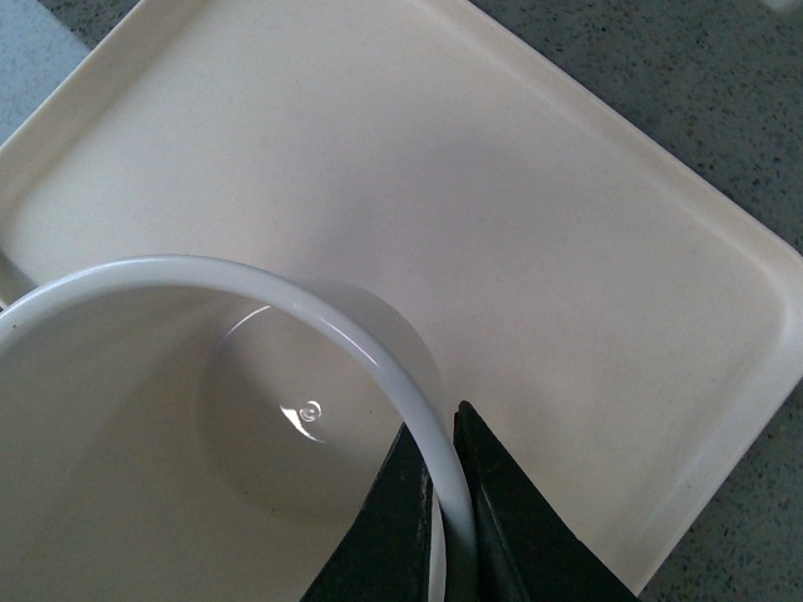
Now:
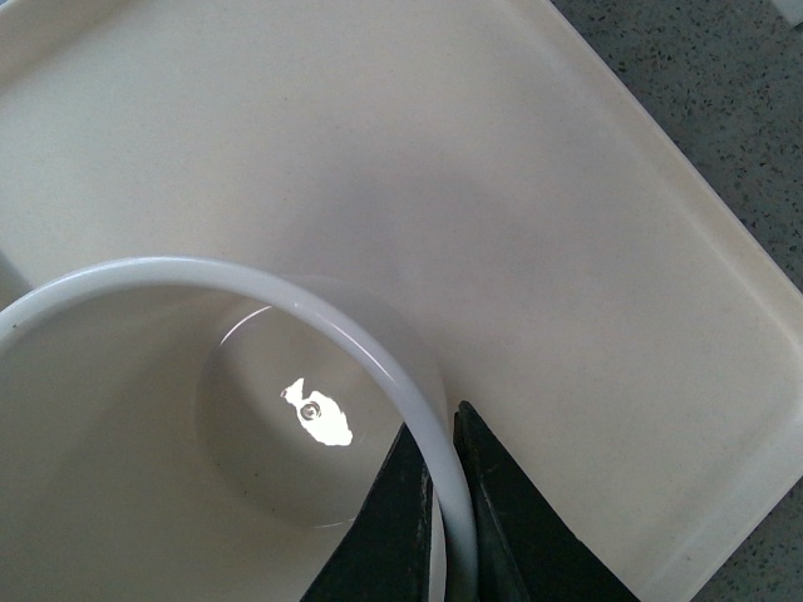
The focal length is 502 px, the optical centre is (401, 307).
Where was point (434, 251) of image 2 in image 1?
[411, 245]
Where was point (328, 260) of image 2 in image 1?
[320, 268]
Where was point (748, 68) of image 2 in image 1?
[684, 22]
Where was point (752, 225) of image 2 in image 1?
[710, 167]
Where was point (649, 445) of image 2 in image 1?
[637, 388]
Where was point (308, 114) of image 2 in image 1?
[285, 148]
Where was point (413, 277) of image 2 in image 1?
[395, 271]
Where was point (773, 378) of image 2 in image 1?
[753, 307]
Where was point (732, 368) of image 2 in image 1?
[709, 304]
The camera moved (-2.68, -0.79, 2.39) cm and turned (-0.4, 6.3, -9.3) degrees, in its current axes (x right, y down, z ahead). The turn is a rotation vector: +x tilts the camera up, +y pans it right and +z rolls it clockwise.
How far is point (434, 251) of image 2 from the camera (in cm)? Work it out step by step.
Same point in image 1: (411, 245)
Lens distortion: small
Without the rotation = (411, 245) rotated by (0.4, -6.3, 9.3) degrees = (366, 239)
Disparity in x = 366 - 434 = -68 px
Pixels from centre = 366 - 401 = -35 px
Depth = (focal length × move right - pixels from centre × move ahead) / disparity = (502 × (-2.68) - (-35) × 2.39) / (-68) = (-1345.36 - (-83.65)) / (-68) = -1261.71 / (-68) = 18.6 cm
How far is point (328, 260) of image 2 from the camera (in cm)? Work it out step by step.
Same point in image 1: (320, 268)
Lens distortion: small
Without the rotation = (320, 268) rotated by (0.4, -6.3, 9.3) degrees = (270, 246)
Disparity in x = 270 - 328 = -58 px
Pixels from centre = 270 - 401 = -131 px
Depth = (focal length × move right - pixels from centre × move ahead) / disparity = (502 × (-2.68) - (-131) × 2.39) / (-58) = (-1345.36 - (-313.09)) / (-58) = -1032.27 / (-58) = 17.8 cm
